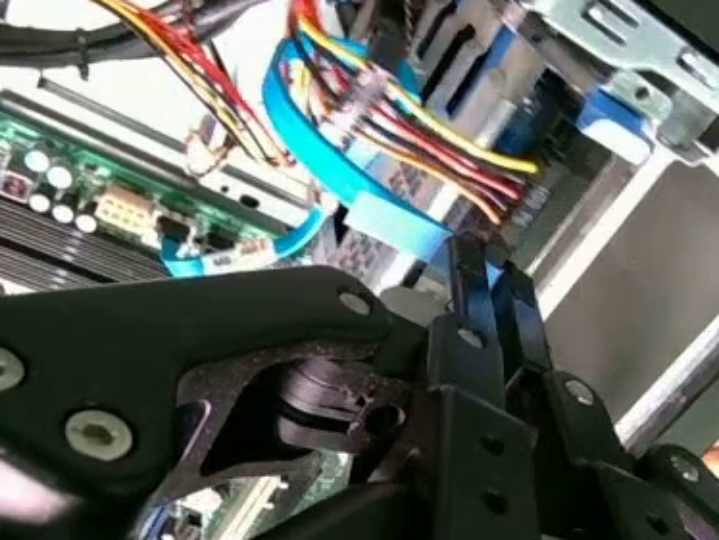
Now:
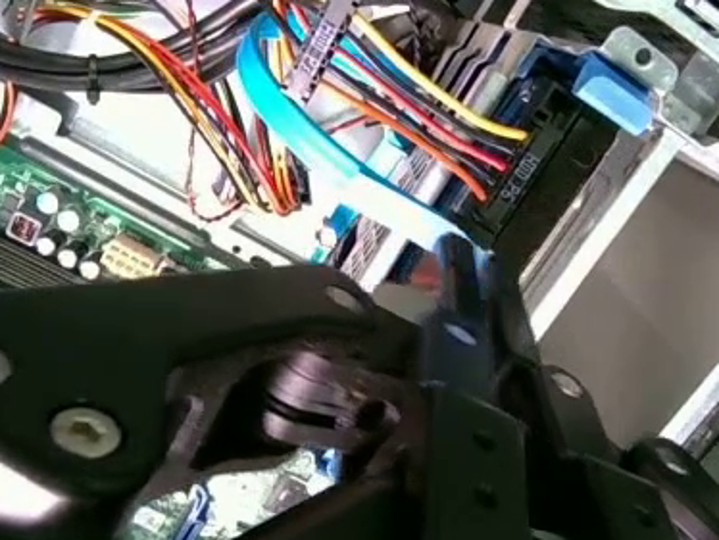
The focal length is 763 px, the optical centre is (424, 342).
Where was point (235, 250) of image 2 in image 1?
[223, 190]
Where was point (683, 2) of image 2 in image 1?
[681, 59]
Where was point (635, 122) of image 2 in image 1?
[633, 155]
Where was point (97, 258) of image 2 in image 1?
[91, 210]
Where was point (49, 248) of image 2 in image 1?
[43, 205]
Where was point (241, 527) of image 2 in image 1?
hidden
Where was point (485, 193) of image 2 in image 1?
[499, 217]
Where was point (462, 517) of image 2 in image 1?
on the gripper
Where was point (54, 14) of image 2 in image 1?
out of view
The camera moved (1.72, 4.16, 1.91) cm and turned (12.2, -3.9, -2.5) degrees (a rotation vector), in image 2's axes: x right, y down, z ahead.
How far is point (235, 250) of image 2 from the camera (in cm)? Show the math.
In image 1: (223, 190)
Lens distortion: small
With the camera's turn undone = (223, 190) rotated by (-12.2, 3.9, 2.5) degrees = (284, 348)
Disparity in y = 348 - 250 = 98 px
Pixels from centre = 348 - 342 = 6 px
Depth = (focal length * move down - pixels from centre * move ahead) / disparity = (763 * 4.16 - 6 * 1.91) / 98 = (3174.08 - 11.46) / 98 = 3162.62 / 98 = 32.3 cm
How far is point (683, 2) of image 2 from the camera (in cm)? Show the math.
In image 1: (681, 59)
Lens distortion: small
With the camera's turn undone = (681, 59) rotated by (-12.2, 3.9, 2.5) degrees = (734, 240)
Disparity in y = 240 - 2 = 238 px
Pixels from centre = 240 - 342 = -102 px
Depth = (focal length * move down - pixels from centre * move ahead) / disparity = (763 * 4.16 - (-102) * 1.91) / 238 = (3174.08 - (-194.82)) / 238 = 3368.9 / 238 = 14.2 cm
